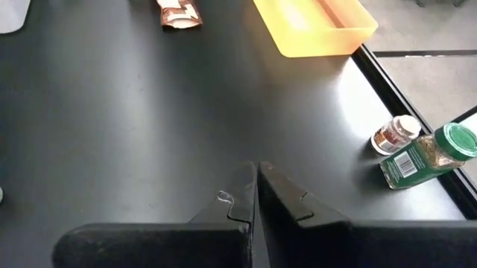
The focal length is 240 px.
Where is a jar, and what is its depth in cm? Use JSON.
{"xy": [437, 152], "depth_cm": 27.6}
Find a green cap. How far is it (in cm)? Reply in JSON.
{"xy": [456, 138], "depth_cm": 26.4}
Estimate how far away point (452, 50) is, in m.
2.194
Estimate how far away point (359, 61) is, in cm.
48.4
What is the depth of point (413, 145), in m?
0.303
